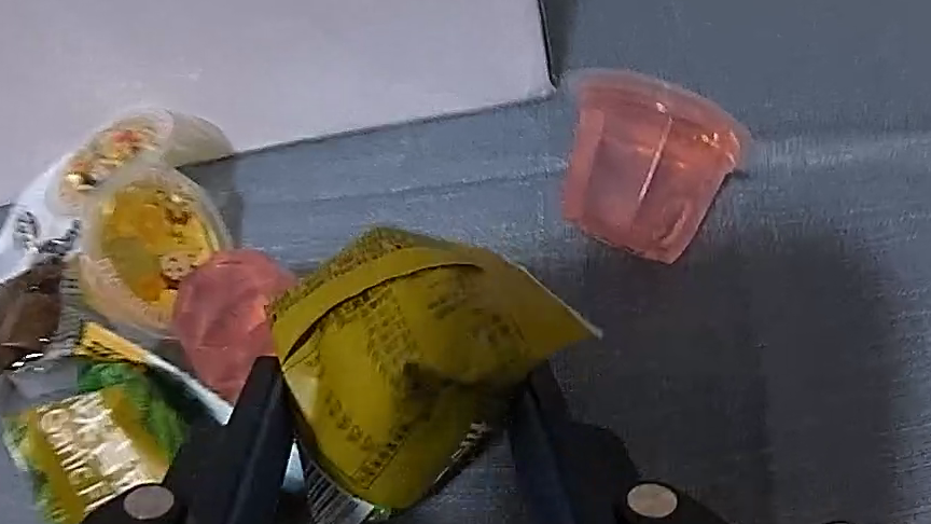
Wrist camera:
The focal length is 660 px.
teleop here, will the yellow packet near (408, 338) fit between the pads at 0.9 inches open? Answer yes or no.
No
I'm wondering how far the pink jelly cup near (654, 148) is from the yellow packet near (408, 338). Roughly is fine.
Approx. 3 inches
